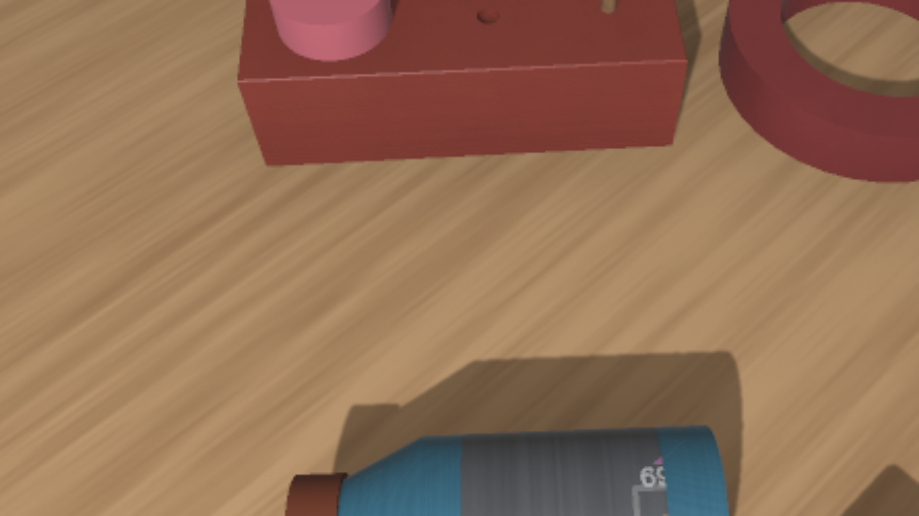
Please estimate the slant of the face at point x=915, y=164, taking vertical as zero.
0 degrees
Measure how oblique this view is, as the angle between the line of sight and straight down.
35 degrees
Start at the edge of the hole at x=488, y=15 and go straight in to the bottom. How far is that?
0.4 centimetres
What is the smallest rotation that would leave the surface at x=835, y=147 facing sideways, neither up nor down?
0 degrees
